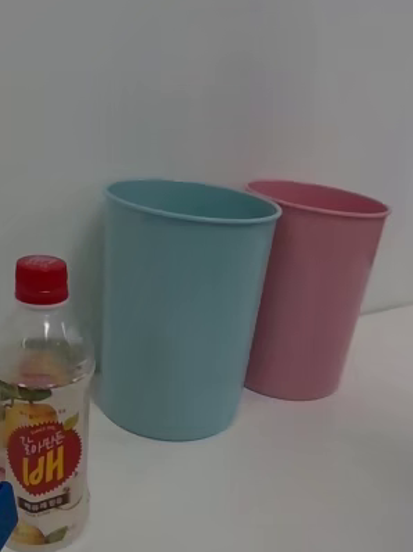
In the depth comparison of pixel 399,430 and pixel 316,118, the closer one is pixel 399,430.
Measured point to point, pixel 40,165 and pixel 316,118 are 34.4 centimeters apart.
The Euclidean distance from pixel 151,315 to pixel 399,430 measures 31.3 centimeters.
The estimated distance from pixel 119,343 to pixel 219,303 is 10.5 centimeters.
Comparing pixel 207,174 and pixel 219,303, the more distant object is pixel 207,174.
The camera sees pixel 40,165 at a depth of 52.0 centimeters.
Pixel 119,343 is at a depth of 51.1 centimeters.
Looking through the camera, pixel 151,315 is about 48.3 centimeters away.
